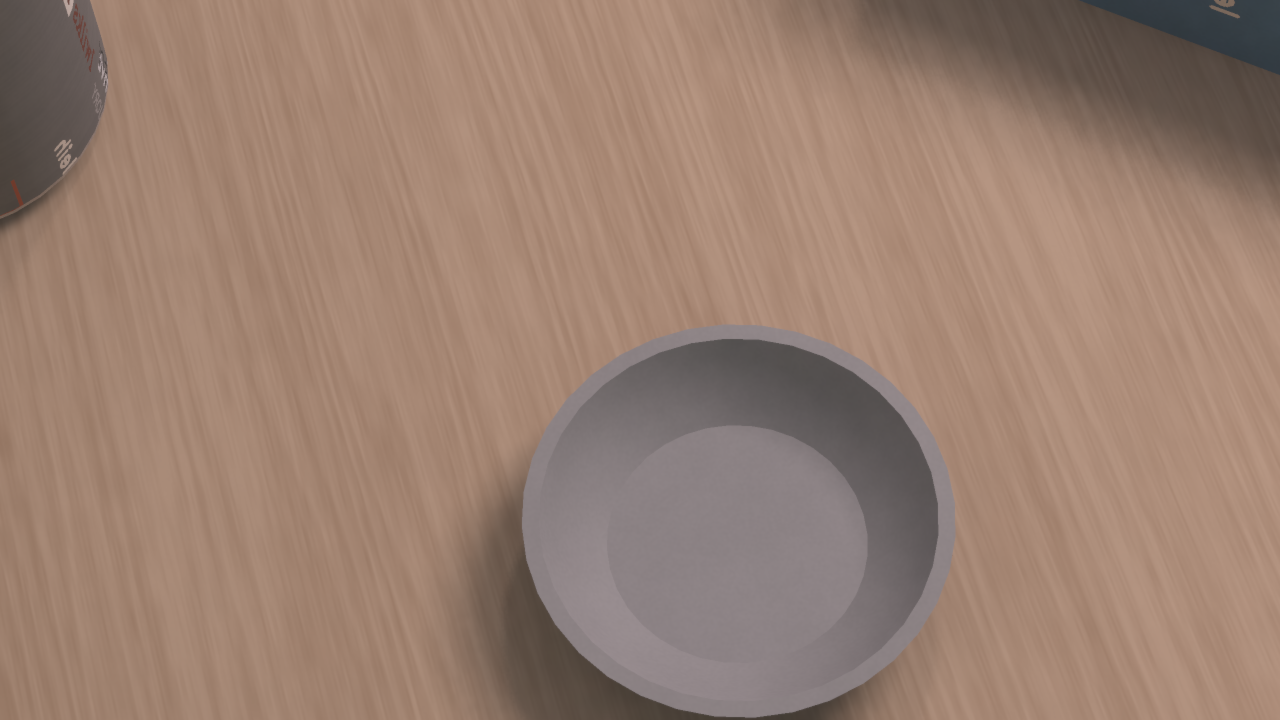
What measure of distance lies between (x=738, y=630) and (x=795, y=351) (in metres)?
0.05

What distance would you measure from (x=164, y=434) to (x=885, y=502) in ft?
0.44

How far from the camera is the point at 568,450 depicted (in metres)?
0.52

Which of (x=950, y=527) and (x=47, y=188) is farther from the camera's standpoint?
(x=47, y=188)

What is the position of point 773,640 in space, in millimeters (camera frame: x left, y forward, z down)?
(-24, 507, 50)

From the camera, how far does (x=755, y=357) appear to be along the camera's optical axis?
20.66 inches

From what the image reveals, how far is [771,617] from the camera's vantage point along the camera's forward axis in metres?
0.51

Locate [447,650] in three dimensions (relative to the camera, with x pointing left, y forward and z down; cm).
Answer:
(3.4, 51.1, 5.2)

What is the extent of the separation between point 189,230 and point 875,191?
0.436ft

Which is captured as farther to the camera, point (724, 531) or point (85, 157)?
point (85, 157)

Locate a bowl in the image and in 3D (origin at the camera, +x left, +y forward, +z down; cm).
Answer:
(738, 520), at (-1.8, 51.8, 2.9)

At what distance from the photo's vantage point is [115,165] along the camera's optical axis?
1.839 feet

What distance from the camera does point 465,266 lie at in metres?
0.55

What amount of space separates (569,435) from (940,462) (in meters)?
0.07

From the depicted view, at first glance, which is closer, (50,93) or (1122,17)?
(50,93)

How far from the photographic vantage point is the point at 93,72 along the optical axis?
551 millimetres

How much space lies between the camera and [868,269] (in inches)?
21.56

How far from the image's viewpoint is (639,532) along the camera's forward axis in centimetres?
51.8
